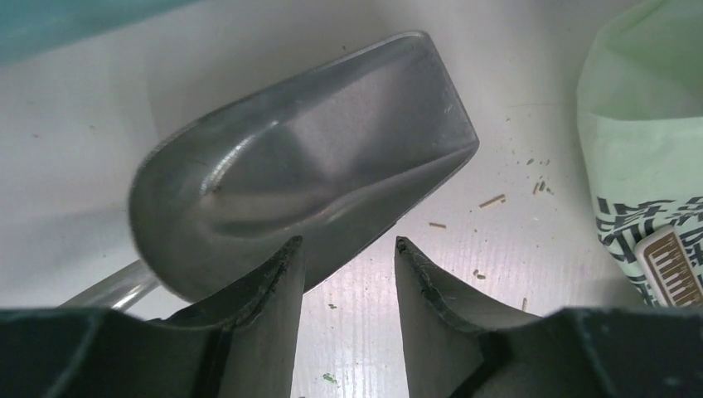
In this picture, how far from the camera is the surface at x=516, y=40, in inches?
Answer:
Roughly 6.2 in from the viewpoint.
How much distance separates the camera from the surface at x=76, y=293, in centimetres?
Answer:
Roughly 18.6 cm.
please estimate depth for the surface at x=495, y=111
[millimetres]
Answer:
About 167 mm from the camera.
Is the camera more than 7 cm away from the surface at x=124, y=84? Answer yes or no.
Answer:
Yes
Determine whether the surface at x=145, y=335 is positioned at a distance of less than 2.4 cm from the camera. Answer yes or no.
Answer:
No
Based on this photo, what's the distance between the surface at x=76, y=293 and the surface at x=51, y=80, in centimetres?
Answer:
10.7 cm or so.
